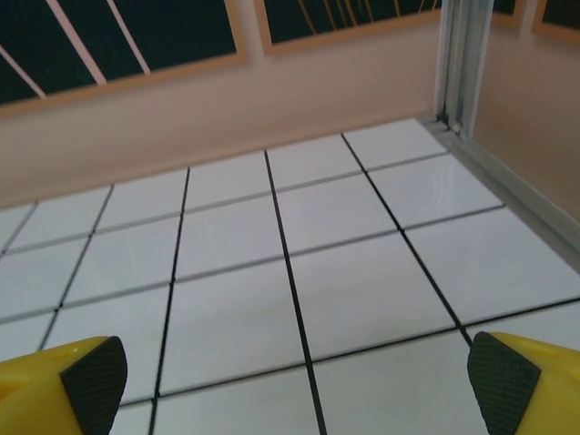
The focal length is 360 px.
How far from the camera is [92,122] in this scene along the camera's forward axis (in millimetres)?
449

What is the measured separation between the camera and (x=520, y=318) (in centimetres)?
22.8

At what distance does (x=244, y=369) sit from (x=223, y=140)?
33.3 centimetres

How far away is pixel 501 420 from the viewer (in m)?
0.080

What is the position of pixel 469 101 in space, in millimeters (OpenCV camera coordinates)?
(234, -151, 468)

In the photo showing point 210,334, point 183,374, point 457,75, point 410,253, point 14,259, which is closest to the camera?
point 183,374

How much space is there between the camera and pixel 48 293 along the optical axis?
320mm

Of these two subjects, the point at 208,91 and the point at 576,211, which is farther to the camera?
the point at 208,91

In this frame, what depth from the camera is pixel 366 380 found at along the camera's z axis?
213mm

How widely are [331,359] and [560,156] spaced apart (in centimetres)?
29.5

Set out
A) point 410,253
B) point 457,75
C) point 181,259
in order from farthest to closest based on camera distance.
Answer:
point 457,75, point 181,259, point 410,253

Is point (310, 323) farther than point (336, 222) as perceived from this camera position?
No

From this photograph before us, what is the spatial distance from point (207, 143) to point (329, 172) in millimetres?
186

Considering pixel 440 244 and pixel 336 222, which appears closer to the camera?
pixel 440 244

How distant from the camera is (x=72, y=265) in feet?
1.133

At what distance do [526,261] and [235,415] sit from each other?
0.228m

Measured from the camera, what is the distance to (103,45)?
1.324 ft

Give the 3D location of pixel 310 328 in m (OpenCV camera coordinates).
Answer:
(0.014, 0.077, 0.248)

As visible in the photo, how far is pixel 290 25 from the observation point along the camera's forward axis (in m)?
0.420

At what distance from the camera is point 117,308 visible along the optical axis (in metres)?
0.292

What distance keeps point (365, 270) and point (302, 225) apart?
0.080 m

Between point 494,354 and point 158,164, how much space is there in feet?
1.573

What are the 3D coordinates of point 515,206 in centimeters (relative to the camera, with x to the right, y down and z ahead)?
(19.6, -1.0, 31.0)
